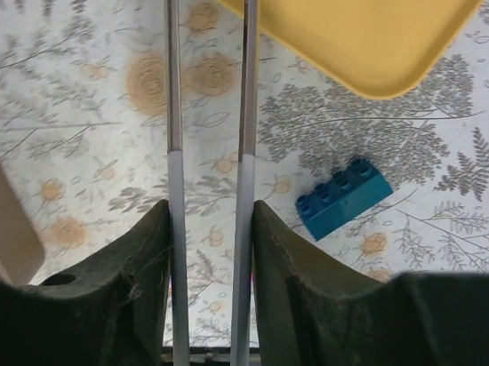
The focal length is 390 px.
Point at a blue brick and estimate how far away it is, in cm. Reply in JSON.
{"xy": [357, 187], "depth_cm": 26.3}
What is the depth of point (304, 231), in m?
0.308
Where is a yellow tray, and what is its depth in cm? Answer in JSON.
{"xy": [368, 4], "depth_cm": 25.1}
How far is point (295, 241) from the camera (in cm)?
9.9
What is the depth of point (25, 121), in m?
0.281
